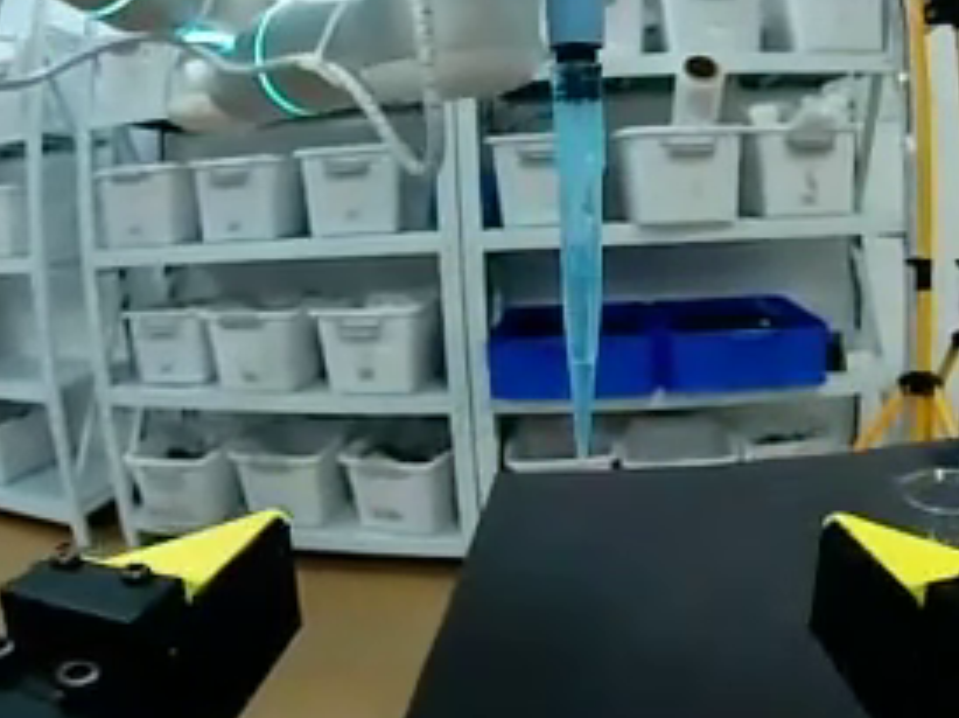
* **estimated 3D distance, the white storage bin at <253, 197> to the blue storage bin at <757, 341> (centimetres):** 138.6
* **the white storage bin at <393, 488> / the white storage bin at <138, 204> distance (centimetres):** 110.5
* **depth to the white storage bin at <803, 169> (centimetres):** 176.5
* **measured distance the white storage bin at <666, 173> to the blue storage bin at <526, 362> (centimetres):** 57.1
